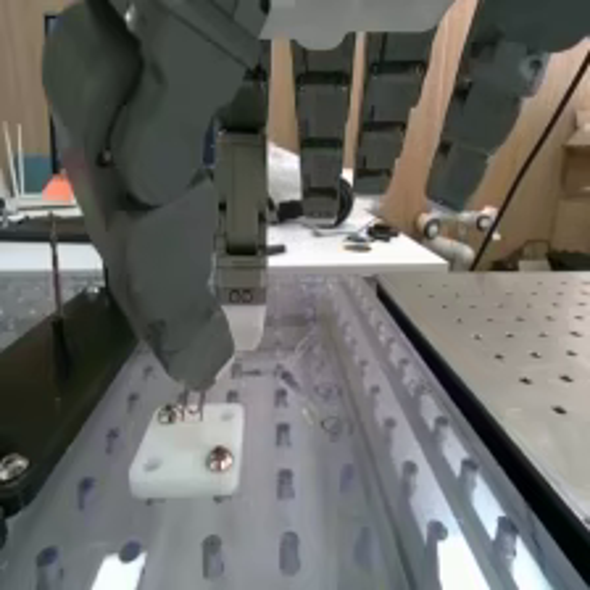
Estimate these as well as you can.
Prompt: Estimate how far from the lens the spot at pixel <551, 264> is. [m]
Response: The spot at pixel <551, 264> sits 2.130 m from the camera.

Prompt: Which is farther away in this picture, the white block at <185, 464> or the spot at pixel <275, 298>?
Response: Out of the white block at <185, 464> and the spot at pixel <275, 298>, the one further from the camera is the spot at pixel <275, 298>.

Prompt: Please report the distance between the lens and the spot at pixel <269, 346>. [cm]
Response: The camera is separated from the spot at pixel <269, 346> by 23.1 cm.

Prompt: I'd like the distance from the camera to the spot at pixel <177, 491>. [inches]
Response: In this image, the depth of the spot at pixel <177, 491> is roughly 5.0 in.

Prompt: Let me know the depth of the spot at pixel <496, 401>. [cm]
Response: From the lens, the spot at pixel <496, 401> is about 18.2 cm away.

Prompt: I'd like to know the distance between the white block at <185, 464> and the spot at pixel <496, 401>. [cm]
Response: Taking depth into account, the white block at <185, 464> and the spot at pixel <496, 401> are 15.1 cm apart.

